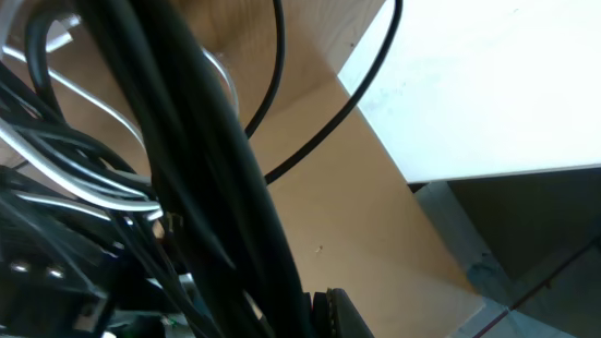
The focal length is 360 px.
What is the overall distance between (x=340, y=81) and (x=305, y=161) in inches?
9.40

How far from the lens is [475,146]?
0.619 metres

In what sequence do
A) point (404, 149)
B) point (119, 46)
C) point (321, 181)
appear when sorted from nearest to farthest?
point (119, 46) → point (404, 149) → point (321, 181)

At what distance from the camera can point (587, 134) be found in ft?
1.358

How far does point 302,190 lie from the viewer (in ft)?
3.049

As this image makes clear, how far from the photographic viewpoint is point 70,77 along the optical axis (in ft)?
0.997

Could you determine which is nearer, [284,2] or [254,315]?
[254,315]

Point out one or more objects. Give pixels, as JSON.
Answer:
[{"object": "black cables", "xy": [177, 146]}]

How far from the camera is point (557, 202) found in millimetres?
1061

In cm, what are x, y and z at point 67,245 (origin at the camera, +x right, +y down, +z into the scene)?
(-12.5, 4.1, 19.1)

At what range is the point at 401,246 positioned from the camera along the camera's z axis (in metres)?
0.934

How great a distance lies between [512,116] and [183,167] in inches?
21.57

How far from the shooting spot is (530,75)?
0.436m

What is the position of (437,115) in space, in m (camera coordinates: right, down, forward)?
(0.259, -0.101, 0.661)

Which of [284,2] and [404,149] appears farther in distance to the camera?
[404,149]

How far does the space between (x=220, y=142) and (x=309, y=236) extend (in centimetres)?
87.1

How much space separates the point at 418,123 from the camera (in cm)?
74.3

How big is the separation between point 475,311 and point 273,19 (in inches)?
35.79
